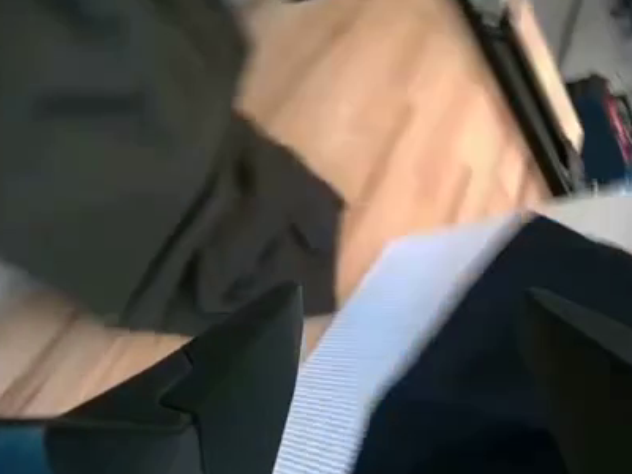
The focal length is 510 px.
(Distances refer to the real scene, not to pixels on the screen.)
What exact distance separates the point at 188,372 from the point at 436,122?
19.11 inches

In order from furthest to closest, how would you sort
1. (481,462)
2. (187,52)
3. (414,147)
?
(414,147) → (187,52) → (481,462)

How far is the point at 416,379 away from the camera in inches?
9.93

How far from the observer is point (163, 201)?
10.12 inches

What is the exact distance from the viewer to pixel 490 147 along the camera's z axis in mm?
591

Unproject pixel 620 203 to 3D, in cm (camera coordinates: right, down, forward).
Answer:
(18.8, -2.1, 30.2)

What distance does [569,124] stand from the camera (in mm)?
781

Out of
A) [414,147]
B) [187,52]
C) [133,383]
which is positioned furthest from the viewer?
[414,147]

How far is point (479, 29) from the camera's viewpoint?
0.57 metres

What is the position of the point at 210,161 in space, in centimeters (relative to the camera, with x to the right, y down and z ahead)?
(-5.5, -4.0, 27.9)

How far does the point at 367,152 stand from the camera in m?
0.43

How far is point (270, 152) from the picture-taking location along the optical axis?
33.5 centimetres

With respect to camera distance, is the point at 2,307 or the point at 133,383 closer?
the point at 133,383

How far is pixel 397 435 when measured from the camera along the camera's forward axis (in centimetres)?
24.0

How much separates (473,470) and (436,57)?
428 mm

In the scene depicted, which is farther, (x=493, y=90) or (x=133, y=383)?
(x=493, y=90)

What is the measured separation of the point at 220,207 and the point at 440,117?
0.31 metres

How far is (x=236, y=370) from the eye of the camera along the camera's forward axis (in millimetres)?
69

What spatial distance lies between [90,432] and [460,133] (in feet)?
1.80

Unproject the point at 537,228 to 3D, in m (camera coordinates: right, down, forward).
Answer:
(0.123, -0.005, 0.275)

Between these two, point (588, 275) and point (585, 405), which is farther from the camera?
point (588, 275)

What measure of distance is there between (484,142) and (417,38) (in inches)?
5.96

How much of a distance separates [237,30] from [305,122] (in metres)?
0.08
